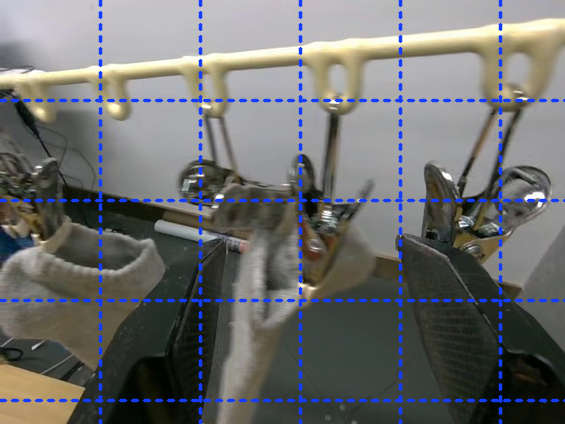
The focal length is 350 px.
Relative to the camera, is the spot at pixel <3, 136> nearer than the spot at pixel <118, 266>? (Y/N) Y
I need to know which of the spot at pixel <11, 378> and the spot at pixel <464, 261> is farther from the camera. the spot at pixel <11, 378>
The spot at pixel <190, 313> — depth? 2.7 inches
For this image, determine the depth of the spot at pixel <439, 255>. 3.3 inches
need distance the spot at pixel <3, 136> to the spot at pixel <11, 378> 9.4 inches
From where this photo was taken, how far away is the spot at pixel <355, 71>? 4.8 inches
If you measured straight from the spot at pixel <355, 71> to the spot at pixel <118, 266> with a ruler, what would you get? 6.8 inches
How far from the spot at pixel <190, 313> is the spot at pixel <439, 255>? 2.3 inches
